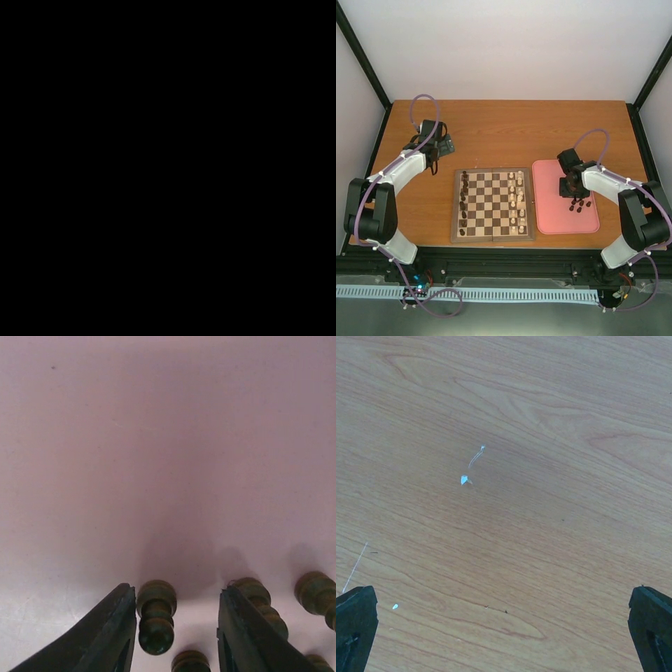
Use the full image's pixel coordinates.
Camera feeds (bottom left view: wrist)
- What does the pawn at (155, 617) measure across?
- Roughly 1.1 centimeters
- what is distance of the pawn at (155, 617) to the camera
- Roughly 8.8 centimeters
